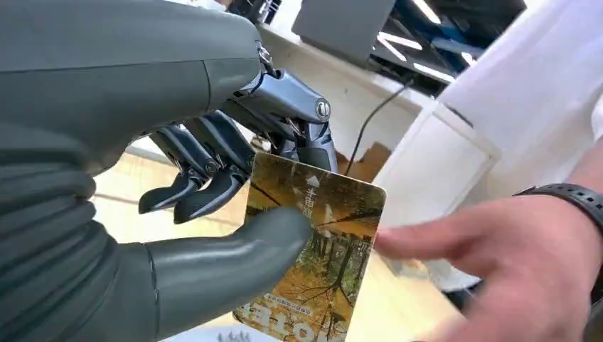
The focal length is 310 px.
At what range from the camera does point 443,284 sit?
21.41 inches

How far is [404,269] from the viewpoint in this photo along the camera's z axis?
1.685 feet

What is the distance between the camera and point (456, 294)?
0.539 meters

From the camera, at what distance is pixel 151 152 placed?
36.8 cm

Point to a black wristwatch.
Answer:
[569, 199]

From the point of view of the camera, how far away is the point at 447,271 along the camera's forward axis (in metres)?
0.542

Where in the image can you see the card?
[320, 256]
